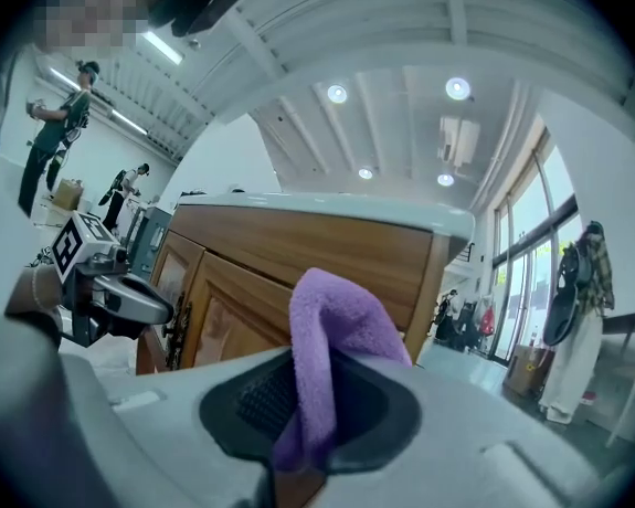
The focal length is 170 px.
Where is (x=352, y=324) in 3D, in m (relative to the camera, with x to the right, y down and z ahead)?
(0.020, 0.039, 0.088)

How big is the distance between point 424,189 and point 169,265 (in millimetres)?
7471

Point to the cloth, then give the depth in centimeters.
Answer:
(332, 345), 8.8 centimeters

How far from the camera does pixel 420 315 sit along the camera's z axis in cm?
9.5

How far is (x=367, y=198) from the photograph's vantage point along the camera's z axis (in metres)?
0.14

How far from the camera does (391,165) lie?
18.808 ft

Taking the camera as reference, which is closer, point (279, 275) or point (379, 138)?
point (279, 275)

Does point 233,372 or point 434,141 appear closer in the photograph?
point 233,372

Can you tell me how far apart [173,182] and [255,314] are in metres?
3.26

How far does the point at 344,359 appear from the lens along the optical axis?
0.08 m

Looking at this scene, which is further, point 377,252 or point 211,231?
point 211,231

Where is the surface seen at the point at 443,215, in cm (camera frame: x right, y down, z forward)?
(9.7, -3.0, 11.0)

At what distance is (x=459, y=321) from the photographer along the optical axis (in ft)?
10.69

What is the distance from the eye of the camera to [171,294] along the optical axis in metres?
0.27

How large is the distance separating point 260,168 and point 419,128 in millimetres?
4815

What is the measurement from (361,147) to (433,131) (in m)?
2.59

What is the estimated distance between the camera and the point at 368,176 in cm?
638.0

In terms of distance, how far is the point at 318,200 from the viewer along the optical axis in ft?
0.54
